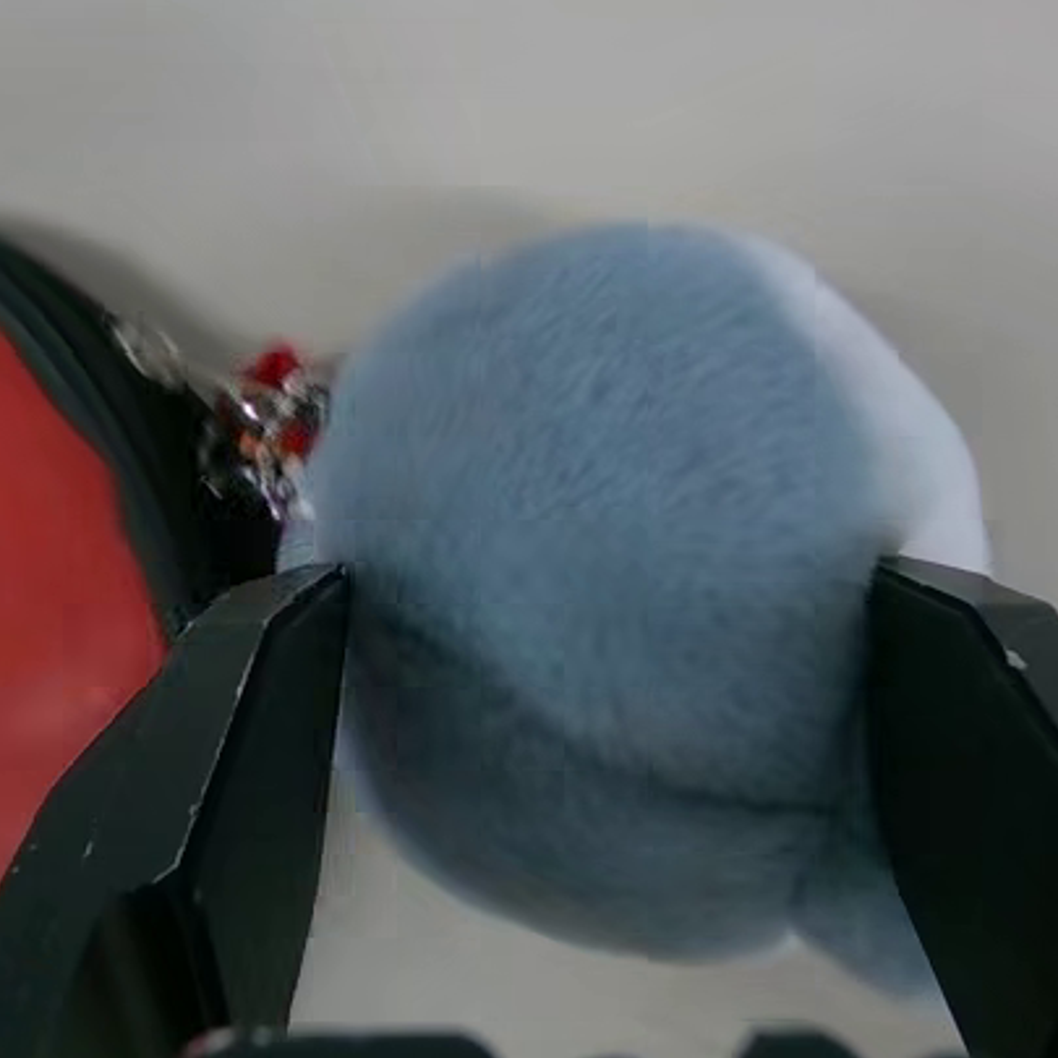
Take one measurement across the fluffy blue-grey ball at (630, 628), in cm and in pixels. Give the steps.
Actual size ≈ 6.8 cm
Edges: (589, 942), (684, 227)
Size in the image = √((684 - 589)² + (942 - 227)²) = 721 px
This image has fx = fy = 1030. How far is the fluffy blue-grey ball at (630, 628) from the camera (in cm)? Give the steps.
Depth = focal length × actual size / size in the image = 1030 × 6.8 / 721 = 9.7 cm
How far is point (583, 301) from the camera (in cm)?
9.5
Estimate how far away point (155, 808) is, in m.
0.063
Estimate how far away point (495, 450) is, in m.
0.092
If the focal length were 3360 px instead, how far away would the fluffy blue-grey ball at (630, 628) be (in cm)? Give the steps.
Depth = focal length × actual size / size in the image = 3360 × 6.8 / 721 = 31.7 cm
